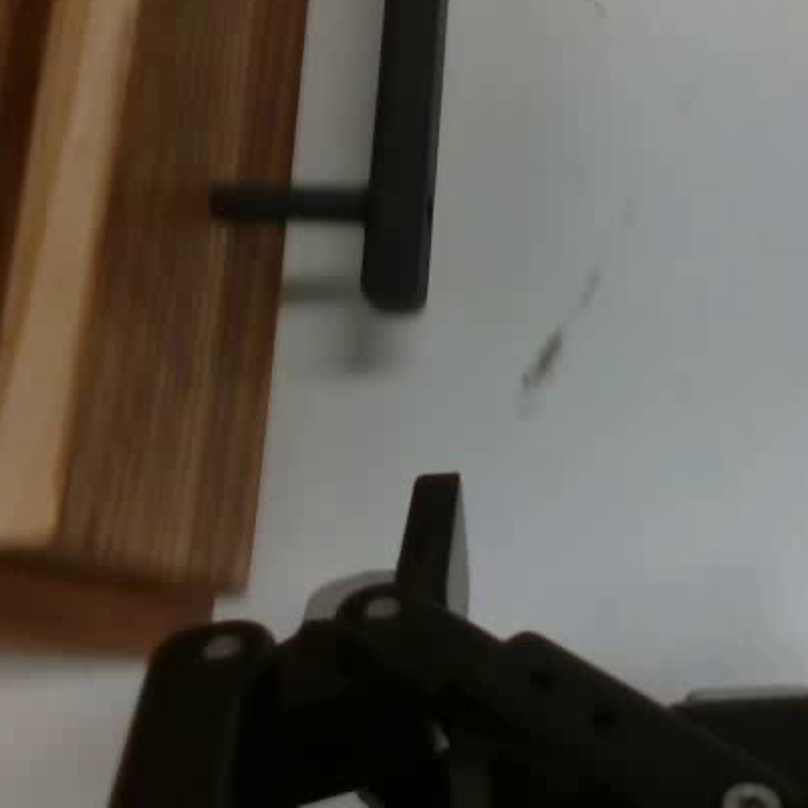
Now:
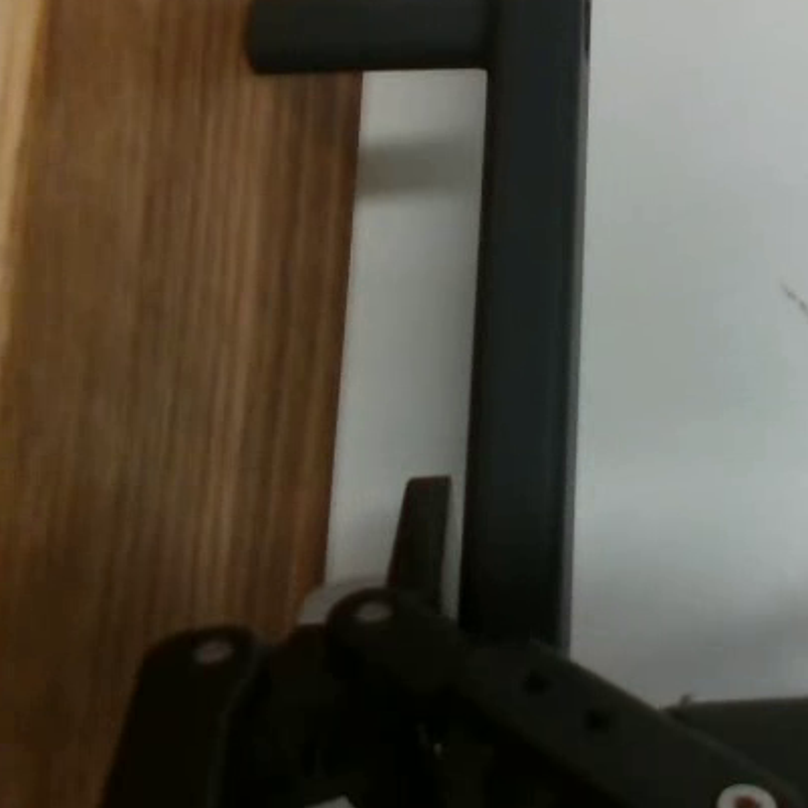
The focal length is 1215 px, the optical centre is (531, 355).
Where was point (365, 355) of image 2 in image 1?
[319, 37]
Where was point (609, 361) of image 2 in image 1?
[473, 39]
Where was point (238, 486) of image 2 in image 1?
[248, 57]
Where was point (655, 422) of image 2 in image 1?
[500, 73]
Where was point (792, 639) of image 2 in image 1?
[574, 188]
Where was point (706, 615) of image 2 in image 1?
[525, 178]
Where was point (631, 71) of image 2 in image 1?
out of view
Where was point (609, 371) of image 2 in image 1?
[473, 45]
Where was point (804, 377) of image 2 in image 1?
[590, 47]
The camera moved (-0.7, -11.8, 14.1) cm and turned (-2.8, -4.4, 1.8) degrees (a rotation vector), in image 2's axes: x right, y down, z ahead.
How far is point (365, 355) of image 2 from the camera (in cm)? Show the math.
In image 1: (319, 37)
Lens distortion: small
Without the rotation = (319, 37) rotated by (2.8, 4.4, -1.8) degrees = (401, -18)
Parallax in y = -18 - 355 = -373 px
Pixels from centre = -18 - 355 = -373 px
Depth = (focal length * move down - pixels from centre * move ahead) / parallax = (1215 * (-11.8) - (-373) * 14.1) / (-373) = (-14337 - (-5259.3)) / (-373) = -9077.7 / (-373) = 24.3 cm
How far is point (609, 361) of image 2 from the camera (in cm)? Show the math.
In image 1: (473, 39)
Lens distortion: small
Without the rotation = (473, 39) rotated by (2.8, 4.4, -1.8) degrees = (555, -24)
Parallax in y = -24 - 361 = -385 px
Pixels from centre = -24 - 355 = -379 px
Depth = (focal length * move down - pixels from centre * move ahead) / parallax = (1215 * (-11.8) - (-379) * 14.1) / (-385) = (-14337 - (-5343.9)) / (-385) = -8993.1 / (-385) = 23.4 cm
